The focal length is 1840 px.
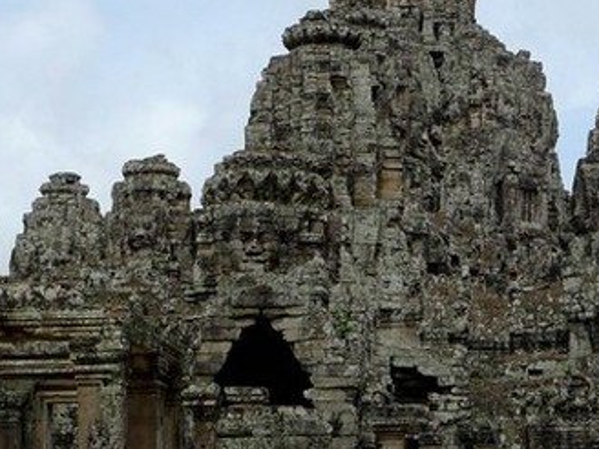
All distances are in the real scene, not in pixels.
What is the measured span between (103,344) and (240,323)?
38.6 ft

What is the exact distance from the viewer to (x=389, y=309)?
31.0 m

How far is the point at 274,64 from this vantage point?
34.6 meters

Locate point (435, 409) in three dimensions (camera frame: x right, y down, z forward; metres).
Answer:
(2.21, 3.01, 29.80)

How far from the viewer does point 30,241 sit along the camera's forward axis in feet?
140

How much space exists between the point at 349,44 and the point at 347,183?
3315 millimetres

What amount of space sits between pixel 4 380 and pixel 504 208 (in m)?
28.7

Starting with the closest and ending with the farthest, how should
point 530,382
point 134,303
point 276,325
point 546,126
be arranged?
point 134,303 < point 276,325 < point 530,382 < point 546,126

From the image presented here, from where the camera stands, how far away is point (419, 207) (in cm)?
3521

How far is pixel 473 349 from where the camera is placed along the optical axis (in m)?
32.6

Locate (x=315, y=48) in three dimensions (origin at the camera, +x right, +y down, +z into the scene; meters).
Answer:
(0.29, -3.24, 33.84)

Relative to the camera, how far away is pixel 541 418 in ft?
95.4

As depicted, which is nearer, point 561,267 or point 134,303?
point 134,303

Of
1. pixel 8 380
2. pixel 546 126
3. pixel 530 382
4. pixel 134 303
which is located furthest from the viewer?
pixel 546 126

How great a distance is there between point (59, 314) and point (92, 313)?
0.71 ft

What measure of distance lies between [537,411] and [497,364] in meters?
2.91

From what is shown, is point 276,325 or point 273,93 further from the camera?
point 273,93

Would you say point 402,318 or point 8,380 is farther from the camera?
point 402,318

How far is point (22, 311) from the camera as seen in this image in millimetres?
12323

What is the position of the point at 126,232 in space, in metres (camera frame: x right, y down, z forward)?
(-3.46, 0.17, 37.13)

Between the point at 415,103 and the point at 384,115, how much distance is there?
2710 mm

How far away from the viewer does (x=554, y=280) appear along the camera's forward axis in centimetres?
3681

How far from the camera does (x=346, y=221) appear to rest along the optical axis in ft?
103
